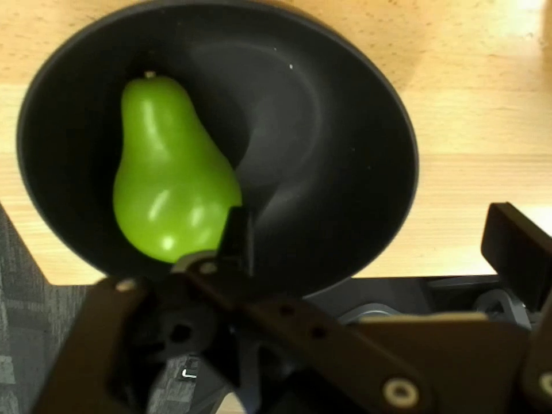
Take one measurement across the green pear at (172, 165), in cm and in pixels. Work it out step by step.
True span ≈ 5.5 cm
Endpoints: (112, 202), (213, 141)
Span in the image = √((213 − 112)² + (202 − 141)²) = 118 px
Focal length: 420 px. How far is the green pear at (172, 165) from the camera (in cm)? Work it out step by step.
Distance = focal length × true span ÷ span in the image = 420 × 5.5 ÷ 118 = 19.6 cm
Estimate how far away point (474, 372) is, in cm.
8.0
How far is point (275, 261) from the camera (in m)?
0.245
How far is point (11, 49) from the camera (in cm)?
19.8
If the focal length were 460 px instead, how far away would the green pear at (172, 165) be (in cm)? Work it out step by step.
Distance = focal length × true span ÷ span in the image = 460 × 5.5 ÷ 118 = 21.4 cm
